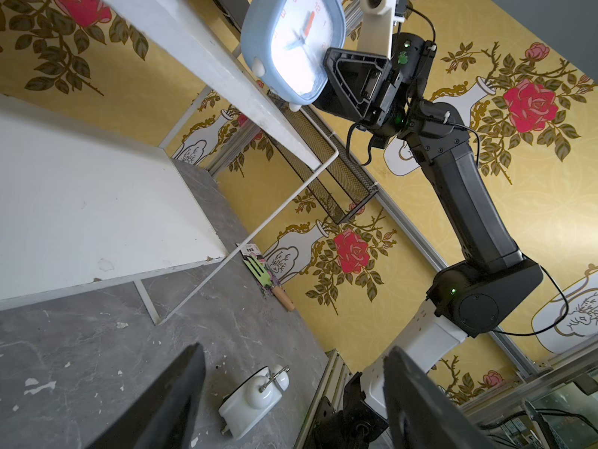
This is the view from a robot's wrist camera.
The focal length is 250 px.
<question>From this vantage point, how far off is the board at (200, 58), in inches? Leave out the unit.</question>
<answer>4.0</answer>
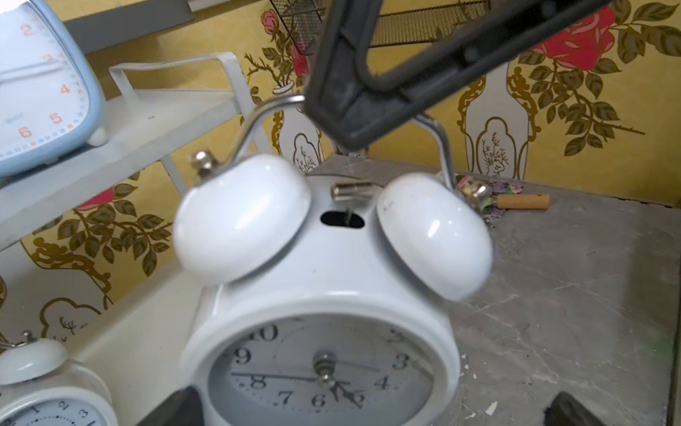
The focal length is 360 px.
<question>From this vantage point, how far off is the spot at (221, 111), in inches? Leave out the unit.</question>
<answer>9.6</answer>
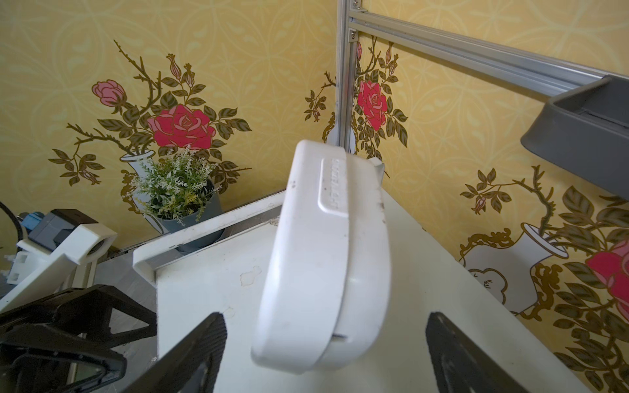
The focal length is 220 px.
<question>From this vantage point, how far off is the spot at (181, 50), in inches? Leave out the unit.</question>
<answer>17.5</answer>
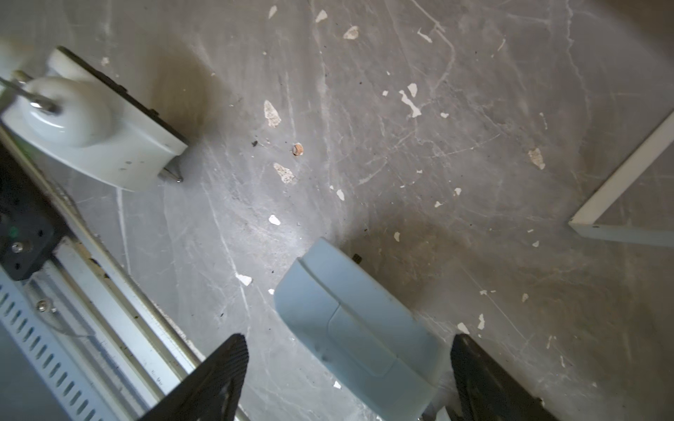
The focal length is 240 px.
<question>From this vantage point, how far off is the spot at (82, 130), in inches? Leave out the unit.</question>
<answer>5.0</answer>
